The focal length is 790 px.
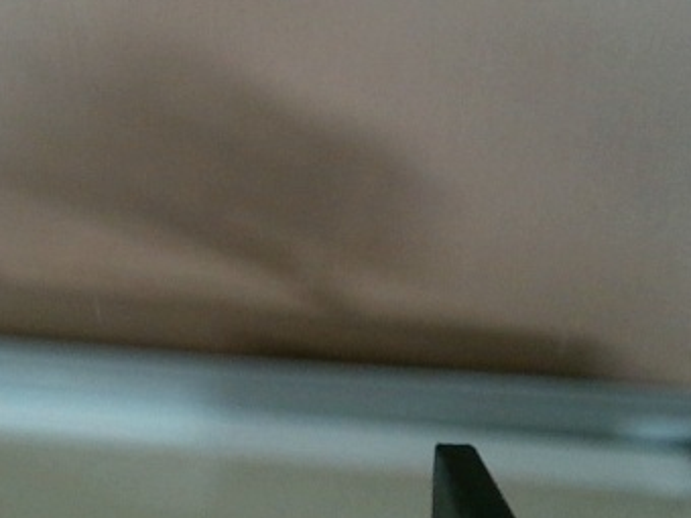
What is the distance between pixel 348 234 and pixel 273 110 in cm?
3.8

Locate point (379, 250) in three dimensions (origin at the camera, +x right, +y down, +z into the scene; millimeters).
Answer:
(8, -2, 196)

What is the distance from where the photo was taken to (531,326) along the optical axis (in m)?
0.209

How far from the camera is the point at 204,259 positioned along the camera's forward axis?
200 mm

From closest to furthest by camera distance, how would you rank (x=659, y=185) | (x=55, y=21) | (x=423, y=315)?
(x=55, y=21), (x=659, y=185), (x=423, y=315)

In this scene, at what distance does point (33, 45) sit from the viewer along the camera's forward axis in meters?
0.164

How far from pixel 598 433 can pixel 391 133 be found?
98 millimetres

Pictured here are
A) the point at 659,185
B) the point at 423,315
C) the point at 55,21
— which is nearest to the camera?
the point at 55,21

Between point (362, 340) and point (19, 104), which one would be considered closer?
point (19, 104)

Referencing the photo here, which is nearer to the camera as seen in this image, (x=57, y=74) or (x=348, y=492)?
(x=57, y=74)

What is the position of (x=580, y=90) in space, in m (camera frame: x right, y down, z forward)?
(0.048, -0.035, 0.167)

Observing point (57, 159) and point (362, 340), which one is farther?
point (362, 340)

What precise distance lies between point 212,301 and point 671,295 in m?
0.114

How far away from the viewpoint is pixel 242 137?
177 mm

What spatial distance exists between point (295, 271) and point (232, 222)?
0.069 feet

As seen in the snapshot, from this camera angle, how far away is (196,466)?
21.1cm

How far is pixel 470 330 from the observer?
0.693ft

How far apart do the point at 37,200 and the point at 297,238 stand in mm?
66

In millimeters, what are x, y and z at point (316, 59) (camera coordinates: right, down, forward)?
(-6, -42, 165)

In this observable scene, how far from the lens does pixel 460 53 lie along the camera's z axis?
0.163m

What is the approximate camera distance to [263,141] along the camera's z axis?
0.177 metres

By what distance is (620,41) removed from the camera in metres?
0.161
